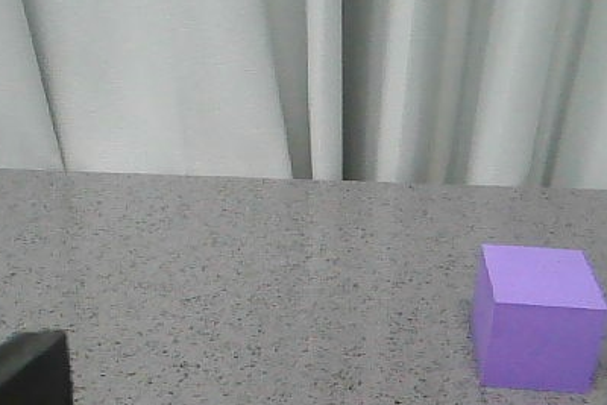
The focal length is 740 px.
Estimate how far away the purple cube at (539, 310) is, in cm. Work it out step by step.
Real size ≈ 8.2 cm
Endpoints: (534, 389), (544, 248)
Size in pixels = √((544 − 534)² + (389 − 248)²) = 141 px
Distance from the camera = focal length × real size / size in pixels = 740 × 8.2 / 141 = 43.0 cm
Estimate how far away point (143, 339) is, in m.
0.452
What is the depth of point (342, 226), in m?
0.581
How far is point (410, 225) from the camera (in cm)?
58.9
